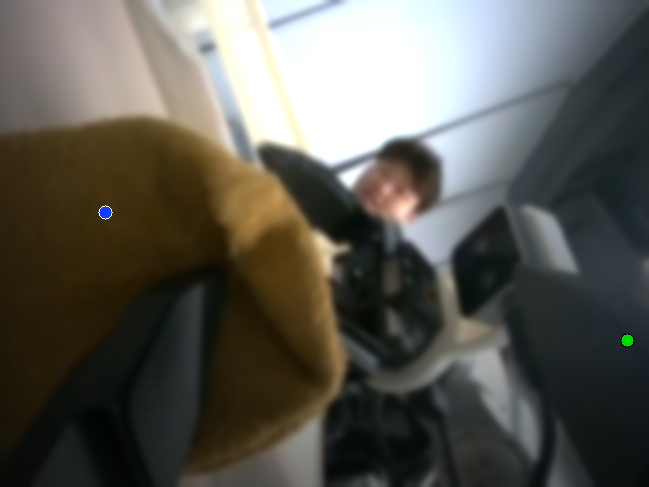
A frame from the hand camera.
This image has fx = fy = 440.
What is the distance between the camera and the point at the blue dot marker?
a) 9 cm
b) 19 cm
a) 9 cm
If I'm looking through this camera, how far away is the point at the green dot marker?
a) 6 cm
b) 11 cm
a) 6 cm
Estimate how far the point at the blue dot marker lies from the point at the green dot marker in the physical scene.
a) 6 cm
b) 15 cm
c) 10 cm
c) 10 cm
